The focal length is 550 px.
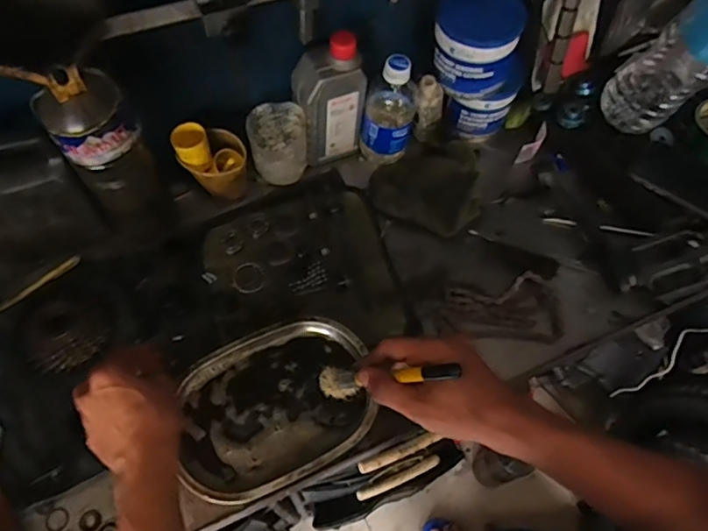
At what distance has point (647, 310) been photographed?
664 millimetres

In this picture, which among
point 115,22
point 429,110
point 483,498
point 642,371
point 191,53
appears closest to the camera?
point 115,22

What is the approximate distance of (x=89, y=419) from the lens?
0.477m

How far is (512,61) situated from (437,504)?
106.0 centimetres

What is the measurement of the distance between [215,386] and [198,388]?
0.057 feet

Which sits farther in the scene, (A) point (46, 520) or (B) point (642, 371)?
(B) point (642, 371)

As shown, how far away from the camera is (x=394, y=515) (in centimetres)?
134.2

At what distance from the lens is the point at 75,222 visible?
63.2 centimetres

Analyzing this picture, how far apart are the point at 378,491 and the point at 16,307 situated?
0.568 meters

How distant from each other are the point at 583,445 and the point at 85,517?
0.473 meters

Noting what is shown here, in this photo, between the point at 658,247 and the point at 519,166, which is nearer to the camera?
the point at 658,247

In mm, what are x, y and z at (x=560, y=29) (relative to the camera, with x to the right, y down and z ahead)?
(258, -295, 690)

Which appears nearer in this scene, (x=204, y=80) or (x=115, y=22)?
(x=115, y=22)

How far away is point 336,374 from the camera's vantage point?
0.554 metres

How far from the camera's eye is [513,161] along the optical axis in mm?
773

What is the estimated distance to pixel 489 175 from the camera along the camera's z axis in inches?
30.97

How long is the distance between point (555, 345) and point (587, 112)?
1.093ft

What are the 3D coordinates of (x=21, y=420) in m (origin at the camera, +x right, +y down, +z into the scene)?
(-0.350, 0.163, 0.582)

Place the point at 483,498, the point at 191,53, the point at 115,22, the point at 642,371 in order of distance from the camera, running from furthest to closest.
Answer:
the point at 483,498 > the point at 642,371 > the point at 191,53 > the point at 115,22

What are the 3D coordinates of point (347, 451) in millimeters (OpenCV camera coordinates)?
(-7, 191, 568)

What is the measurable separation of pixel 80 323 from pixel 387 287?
358mm

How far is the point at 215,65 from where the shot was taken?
65.3 cm

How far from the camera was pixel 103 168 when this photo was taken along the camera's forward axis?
21.86 inches
